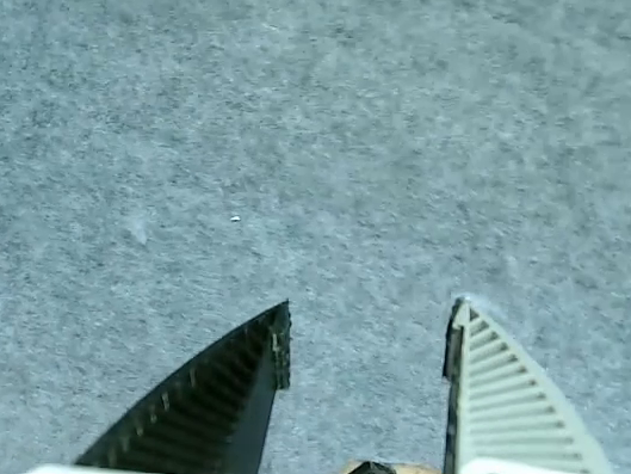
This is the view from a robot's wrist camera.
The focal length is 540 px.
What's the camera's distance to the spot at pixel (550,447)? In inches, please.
3.3 inches
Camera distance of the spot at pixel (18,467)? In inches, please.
10.9 inches
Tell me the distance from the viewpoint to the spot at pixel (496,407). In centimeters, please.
9.3 centimeters
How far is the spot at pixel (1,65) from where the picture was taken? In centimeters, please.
21.4 centimeters
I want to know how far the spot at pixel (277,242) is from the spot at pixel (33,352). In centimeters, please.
12.9 centimeters
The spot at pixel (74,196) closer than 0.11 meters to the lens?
no
